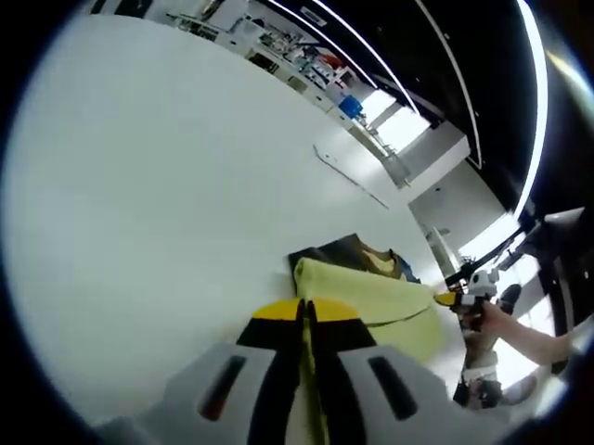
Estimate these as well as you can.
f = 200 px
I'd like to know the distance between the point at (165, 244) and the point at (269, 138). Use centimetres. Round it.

About 23 cm

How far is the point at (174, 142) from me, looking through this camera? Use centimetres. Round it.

About 14 cm

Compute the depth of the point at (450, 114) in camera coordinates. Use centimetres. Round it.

About 307 cm

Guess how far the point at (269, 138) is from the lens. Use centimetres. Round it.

About 27 cm

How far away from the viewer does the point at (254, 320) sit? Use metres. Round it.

About 0.09 m

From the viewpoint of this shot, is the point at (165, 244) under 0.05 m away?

No

